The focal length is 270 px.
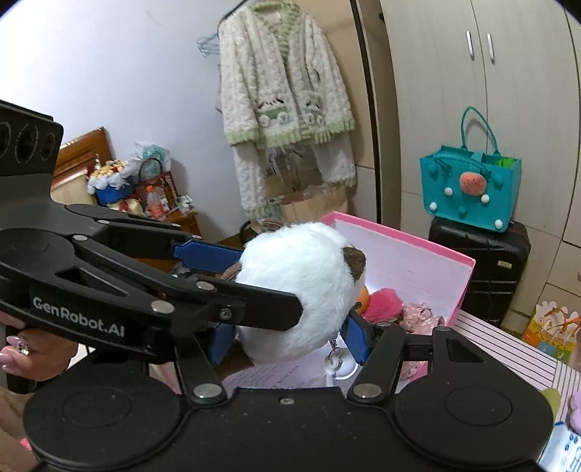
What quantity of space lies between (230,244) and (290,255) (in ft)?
5.58

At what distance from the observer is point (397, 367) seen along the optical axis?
69mm

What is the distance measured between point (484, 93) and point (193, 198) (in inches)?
60.44

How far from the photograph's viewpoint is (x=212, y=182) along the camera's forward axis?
1.56m

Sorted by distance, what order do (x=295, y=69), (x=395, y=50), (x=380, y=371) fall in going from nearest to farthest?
(x=380, y=371) → (x=395, y=50) → (x=295, y=69)

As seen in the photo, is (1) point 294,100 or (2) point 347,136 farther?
(2) point 347,136

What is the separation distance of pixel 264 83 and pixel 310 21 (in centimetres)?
39.1

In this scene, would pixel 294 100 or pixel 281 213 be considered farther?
pixel 281 213

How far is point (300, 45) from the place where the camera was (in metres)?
0.87

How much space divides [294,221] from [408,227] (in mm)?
510

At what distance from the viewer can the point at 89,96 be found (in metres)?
0.95

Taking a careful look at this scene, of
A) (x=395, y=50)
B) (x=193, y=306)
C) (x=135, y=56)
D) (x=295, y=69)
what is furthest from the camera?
(x=135, y=56)

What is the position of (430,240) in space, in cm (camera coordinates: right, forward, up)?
(45.9, 77.4, 3.7)

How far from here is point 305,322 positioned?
11.9 centimetres

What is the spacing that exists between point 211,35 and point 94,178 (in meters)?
0.92

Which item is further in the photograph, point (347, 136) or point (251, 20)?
point (347, 136)

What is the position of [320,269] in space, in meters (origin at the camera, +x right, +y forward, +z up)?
(0.015, 0.118, -0.008)

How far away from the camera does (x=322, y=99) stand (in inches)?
39.82

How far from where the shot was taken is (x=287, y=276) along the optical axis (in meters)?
0.12

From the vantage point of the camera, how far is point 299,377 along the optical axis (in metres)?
0.27

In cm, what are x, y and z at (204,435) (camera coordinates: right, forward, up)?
(-1.6, 4.3, -3.7)

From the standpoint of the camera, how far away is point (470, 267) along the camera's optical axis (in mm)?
236

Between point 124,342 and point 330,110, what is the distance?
115.9 centimetres
